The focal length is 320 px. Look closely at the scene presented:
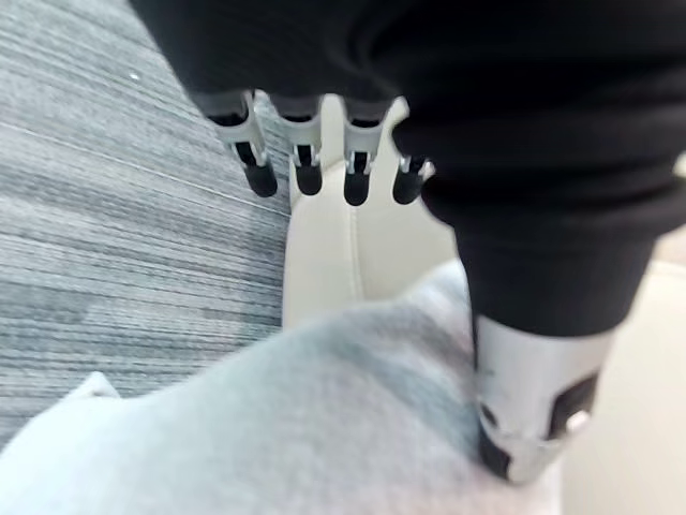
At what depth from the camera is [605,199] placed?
0.043 metres

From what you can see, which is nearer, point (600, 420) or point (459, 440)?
point (459, 440)

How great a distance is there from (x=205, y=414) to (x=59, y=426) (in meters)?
0.051

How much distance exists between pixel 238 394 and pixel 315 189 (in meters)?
0.125

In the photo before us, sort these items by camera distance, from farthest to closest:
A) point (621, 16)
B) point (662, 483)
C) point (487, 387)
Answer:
1. point (662, 483)
2. point (487, 387)
3. point (621, 16)

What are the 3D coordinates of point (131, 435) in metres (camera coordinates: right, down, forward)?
(-0.049, 0.037, 0.073)

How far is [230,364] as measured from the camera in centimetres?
8.2

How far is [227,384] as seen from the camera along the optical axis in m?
0.075

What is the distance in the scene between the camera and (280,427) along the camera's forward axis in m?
0.065

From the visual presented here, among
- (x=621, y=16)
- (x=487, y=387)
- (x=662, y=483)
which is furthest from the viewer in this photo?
(x=662, y=483)

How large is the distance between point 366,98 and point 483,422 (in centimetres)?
7.9

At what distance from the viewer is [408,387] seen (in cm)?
7.7

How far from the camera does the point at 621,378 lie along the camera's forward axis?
0.122 meters

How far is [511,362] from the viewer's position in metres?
0.063

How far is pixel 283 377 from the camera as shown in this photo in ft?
0.236

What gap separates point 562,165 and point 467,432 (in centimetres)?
6.0

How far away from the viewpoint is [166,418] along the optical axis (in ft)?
0.240

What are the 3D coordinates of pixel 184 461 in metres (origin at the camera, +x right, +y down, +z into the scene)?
(-0.033, 0.039, 0.065)

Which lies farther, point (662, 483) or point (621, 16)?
point (662, 483)

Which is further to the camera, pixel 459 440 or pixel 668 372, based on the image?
pixel 668 372

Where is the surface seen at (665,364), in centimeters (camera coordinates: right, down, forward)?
(11.7, 3.6, 12.0)
